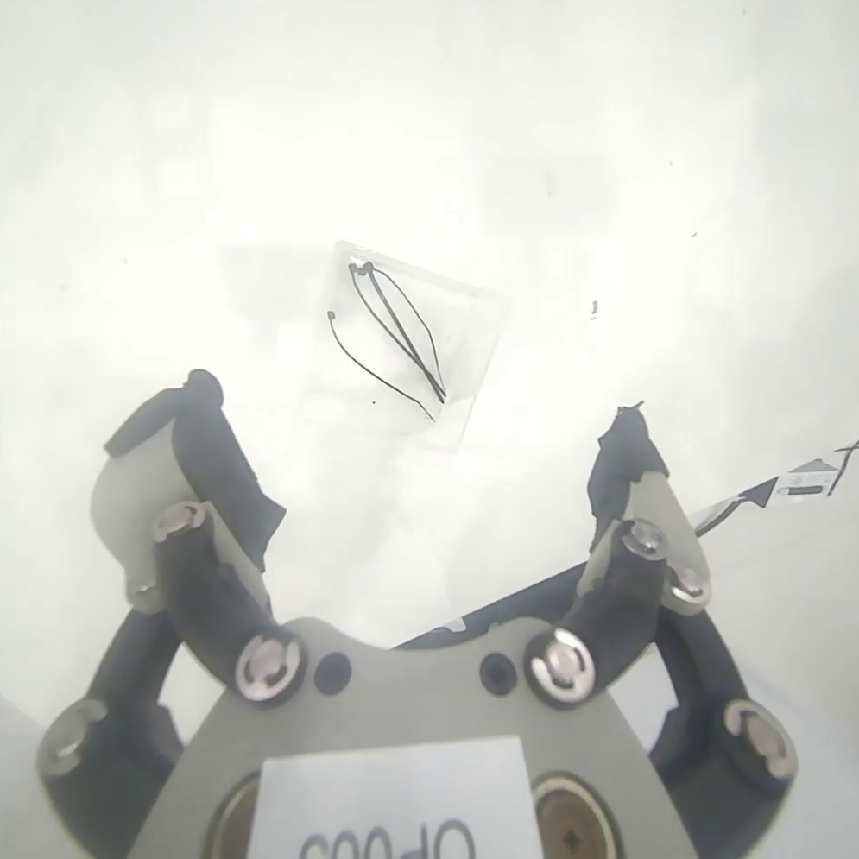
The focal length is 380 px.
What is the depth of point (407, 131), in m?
0.201
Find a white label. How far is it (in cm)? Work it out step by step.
Position in the image: (449, 800)
Edges: (258, 798), (531, 798)
Span in pixels = 531 − 258 = 273 px
True span ≈ 3.3 cm
Distance = focal length × true span ÷ span in pixels = 380 × 3.3 ÷ 273 = 4.6 cm
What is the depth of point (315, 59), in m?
0.185
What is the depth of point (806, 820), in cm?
22.0
